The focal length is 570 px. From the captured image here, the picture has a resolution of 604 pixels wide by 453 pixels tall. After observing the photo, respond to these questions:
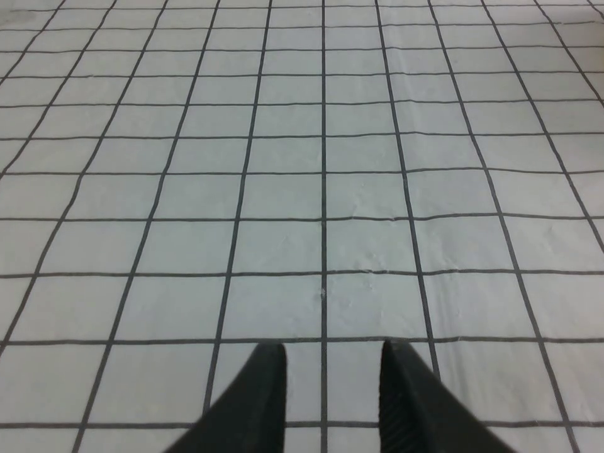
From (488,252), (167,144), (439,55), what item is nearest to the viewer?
(488,252)

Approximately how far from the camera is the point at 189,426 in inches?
8.54

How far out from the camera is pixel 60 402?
22.6 centimetres

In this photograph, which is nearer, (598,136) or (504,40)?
(598,136)

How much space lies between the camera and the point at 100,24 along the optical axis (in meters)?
0.490

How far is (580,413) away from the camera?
0.218m

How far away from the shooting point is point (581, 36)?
1.496ft

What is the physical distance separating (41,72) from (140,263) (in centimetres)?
22.8

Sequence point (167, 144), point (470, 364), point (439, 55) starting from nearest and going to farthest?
point (470, 364), point (167, 144), point (439, 55)

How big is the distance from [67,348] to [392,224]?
0.166 metres

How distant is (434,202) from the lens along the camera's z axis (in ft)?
1.022

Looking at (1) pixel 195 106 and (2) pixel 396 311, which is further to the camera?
(1) pixel 195 106

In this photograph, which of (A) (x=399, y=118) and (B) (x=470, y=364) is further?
(A) (x=399, y=118)

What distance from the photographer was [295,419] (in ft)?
0.714

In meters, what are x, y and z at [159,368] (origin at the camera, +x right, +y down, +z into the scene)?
(-0.059, 0.059, 0.236)

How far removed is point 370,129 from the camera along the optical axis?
1.201ft

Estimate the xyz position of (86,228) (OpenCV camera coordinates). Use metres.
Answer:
(-0.113, 0.001, 0.300)

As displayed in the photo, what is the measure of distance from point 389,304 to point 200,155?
0.512ft

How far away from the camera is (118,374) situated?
9.23 inches

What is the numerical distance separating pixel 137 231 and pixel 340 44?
0.813ft

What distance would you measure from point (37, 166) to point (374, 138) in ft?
0.668

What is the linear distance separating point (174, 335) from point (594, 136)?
28.4 centimetres

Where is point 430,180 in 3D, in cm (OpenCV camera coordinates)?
(7.4, -2.6, 32.6)
